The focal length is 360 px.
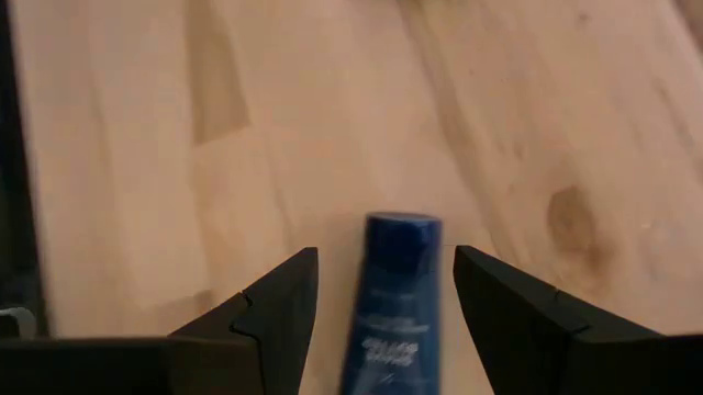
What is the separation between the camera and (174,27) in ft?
0.62

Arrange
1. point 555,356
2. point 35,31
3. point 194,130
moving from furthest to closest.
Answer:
1. point 35,31
2. point 194,130
3. point 555,356

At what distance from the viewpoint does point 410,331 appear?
124 millimetres

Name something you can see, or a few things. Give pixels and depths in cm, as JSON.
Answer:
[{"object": "blue tube", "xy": [398, 298], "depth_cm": 12.4}]

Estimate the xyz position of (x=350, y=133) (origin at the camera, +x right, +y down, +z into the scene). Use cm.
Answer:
(-0.4, -2.9, 16.1)

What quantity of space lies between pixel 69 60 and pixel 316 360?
21.5 cm

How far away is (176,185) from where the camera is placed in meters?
0.18

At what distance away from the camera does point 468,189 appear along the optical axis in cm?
14.6

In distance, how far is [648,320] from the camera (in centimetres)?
12.7

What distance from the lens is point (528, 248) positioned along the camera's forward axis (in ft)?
0.46

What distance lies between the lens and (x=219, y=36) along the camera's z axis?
183mm

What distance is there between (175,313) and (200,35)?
141 millimetres

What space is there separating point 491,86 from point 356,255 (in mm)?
91

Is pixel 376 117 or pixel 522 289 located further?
pixel 376 117

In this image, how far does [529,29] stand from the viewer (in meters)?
0.15

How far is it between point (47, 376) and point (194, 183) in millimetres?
150

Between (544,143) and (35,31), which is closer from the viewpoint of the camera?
(544,143)

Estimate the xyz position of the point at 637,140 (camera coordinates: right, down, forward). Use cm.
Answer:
(10.6, -2.2, 13.5)
